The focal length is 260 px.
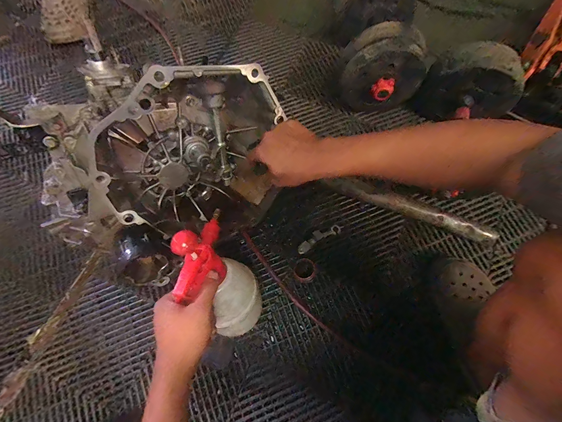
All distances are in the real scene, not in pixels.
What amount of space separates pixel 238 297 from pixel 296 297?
19.5 cm

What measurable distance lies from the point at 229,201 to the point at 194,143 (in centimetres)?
14.5

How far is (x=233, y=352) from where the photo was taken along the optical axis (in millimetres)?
534

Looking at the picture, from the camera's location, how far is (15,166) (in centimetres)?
64.6

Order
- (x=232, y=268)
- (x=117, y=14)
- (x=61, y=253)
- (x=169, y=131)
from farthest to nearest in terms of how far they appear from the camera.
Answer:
(x=117, y=14) → (x=61, y=253) → (x=169, y=131) → (x=232, y=268)

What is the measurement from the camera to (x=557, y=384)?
0.701ft

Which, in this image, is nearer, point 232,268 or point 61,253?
point 232,268

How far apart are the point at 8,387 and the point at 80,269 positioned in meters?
0.243

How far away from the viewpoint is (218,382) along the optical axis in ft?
1.711

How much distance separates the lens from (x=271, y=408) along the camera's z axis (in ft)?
1.661

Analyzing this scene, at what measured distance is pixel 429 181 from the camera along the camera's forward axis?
0.331 meters

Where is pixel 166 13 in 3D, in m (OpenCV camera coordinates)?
(-0.325, -0.559, 0.749)

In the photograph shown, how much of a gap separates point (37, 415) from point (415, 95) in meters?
1.012

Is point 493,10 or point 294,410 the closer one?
point 294,410

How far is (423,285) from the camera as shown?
21.59 inches

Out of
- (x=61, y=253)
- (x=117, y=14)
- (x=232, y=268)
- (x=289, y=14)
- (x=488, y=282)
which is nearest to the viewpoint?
(x=232, y=268)

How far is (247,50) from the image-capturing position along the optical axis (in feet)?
2.408

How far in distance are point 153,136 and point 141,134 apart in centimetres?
1.9

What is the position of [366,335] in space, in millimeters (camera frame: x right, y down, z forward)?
(172, 251, 534)

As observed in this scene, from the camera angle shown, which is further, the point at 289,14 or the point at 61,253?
the point at 289,14

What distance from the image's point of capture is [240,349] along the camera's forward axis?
53.6 cm

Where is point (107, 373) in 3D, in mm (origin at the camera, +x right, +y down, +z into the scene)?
(-347, 324, 528)

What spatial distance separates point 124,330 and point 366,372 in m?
0.499
